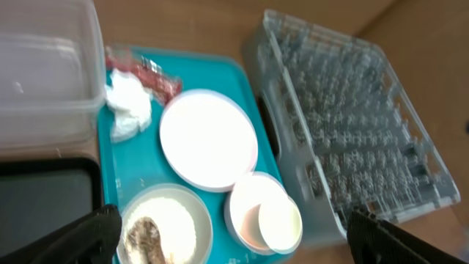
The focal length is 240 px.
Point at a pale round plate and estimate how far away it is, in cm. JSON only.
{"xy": [207, 134], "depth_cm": 43.9}
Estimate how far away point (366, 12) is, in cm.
85.8
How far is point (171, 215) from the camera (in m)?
0.34
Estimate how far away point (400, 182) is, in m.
0.61
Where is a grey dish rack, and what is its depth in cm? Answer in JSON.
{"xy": [359, 158], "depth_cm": 57.8}
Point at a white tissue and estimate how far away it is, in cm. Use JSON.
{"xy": [127, 96], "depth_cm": 36.2}
